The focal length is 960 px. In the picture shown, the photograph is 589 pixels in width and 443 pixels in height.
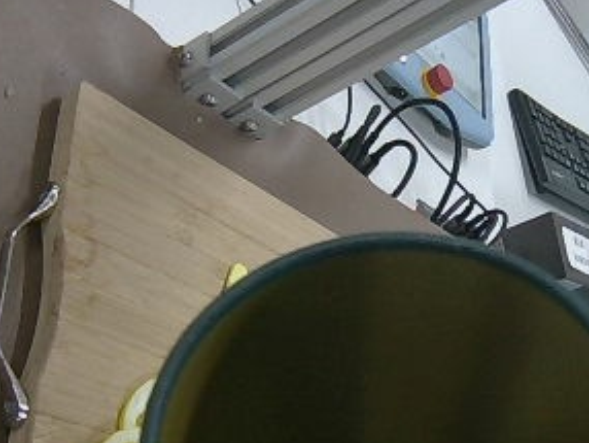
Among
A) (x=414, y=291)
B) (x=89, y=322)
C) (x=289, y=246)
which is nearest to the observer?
(x=414, y=291)

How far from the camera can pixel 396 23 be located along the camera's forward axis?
20.48 inches

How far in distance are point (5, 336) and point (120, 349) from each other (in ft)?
0.167

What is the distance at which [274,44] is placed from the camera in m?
0.540

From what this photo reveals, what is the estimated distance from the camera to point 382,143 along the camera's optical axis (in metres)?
0.861

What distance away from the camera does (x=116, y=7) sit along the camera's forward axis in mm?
560

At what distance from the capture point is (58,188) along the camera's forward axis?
0.469m

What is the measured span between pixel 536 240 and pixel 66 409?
72.9cm

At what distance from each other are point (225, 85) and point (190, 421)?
42.4cm

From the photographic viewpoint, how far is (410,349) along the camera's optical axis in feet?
0.589

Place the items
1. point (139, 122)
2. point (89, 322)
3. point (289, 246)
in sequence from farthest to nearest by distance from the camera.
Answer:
point (289, 246) → point (139, 122) → point (89, 322)

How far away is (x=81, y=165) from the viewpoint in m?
0.479

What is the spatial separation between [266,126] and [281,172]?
31 mm

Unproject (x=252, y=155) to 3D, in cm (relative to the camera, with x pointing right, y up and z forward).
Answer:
(-2.5, 4.0, 60.0)

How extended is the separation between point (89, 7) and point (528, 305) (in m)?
0.433

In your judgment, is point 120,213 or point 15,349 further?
point 120,213

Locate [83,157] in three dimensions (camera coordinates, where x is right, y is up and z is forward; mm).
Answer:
(-99, 30, 482)

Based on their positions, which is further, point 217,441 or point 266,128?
point 266,128

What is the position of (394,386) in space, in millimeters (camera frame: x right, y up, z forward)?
(19, -32, 187)

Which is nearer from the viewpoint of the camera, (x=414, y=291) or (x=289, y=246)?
(x=414, y=291)

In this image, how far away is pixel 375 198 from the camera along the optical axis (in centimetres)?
69.4

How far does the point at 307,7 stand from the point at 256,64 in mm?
54

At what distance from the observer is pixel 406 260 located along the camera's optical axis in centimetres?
16.7
